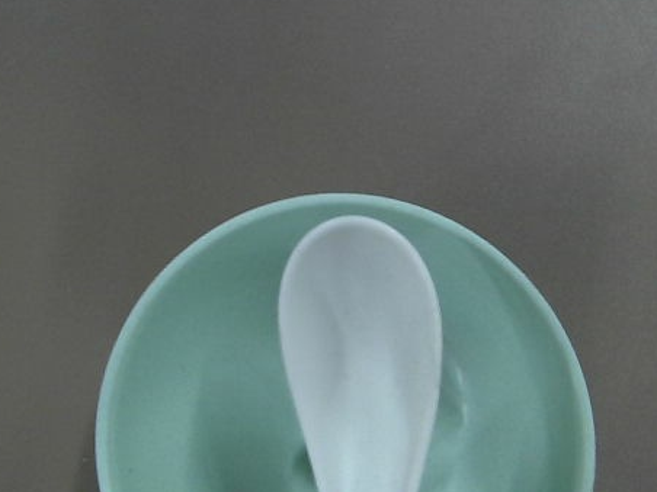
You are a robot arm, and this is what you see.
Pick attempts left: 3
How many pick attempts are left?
There are 3 pick attempts left.
please estimate depth for the bowl at (151, 418)
I need it in mm.
201
Find the depth of the spot at pixel (654, 315). I need it in mm.
232
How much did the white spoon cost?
I can't tell the spoon's price from a photo.
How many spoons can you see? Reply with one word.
One
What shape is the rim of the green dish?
The part of the rim in view is curved, like part of a circle.
